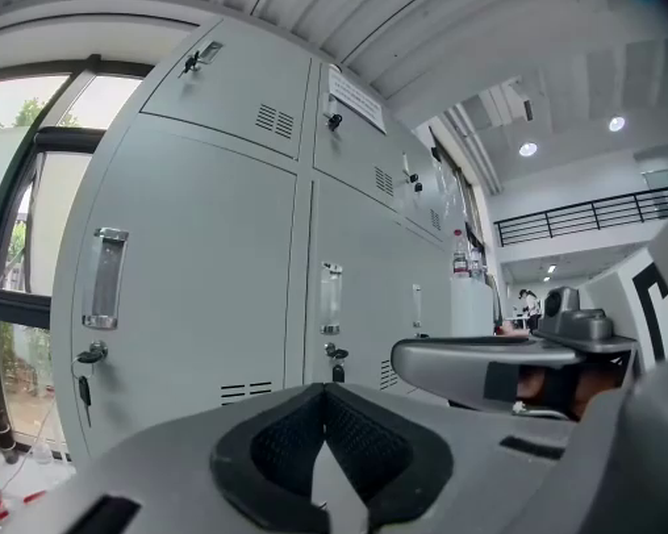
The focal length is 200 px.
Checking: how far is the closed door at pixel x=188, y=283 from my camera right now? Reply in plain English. Its depth is about 19.0 cm.
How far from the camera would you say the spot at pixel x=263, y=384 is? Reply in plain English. The depth is 22.0 cm.
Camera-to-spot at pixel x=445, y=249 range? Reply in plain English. Maybe 67.4 cm.
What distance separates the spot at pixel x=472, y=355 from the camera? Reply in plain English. The camera is 8.0 cm from the spot at pixel x=472, y=355.
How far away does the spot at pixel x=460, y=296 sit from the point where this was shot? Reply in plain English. Its depth is about 65.6 cm.
